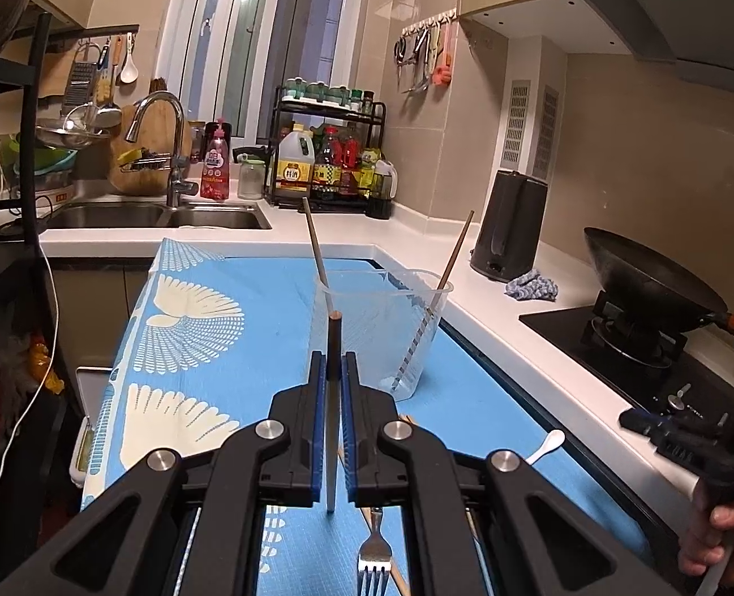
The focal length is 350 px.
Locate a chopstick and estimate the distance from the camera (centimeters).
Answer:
(332, 358), 12.6 centimeters

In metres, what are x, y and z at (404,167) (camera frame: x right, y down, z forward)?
(0.132, -0.438, 1.113)

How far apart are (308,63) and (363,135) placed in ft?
1.29

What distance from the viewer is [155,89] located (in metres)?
0.91

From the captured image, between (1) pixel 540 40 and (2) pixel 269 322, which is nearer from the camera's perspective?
(2) pixel 269 322

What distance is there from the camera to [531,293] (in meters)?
0.69

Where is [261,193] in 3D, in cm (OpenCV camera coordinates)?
(-37.1, -37.0, 115.7)

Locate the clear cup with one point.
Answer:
(382,327)

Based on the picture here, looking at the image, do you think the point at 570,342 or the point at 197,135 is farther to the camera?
the point at 197,135

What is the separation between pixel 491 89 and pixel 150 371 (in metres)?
1.13

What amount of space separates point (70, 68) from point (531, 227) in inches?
60.68

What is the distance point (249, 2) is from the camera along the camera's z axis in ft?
3.08

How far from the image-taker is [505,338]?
0.50 metres

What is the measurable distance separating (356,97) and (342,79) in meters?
0.20

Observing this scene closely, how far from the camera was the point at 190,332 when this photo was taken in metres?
0.45

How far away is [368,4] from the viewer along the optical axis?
104.5 cm

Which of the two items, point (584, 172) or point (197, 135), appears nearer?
point (584, 172)

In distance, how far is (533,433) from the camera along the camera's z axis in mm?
386

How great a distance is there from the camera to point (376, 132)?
1237 millimetres
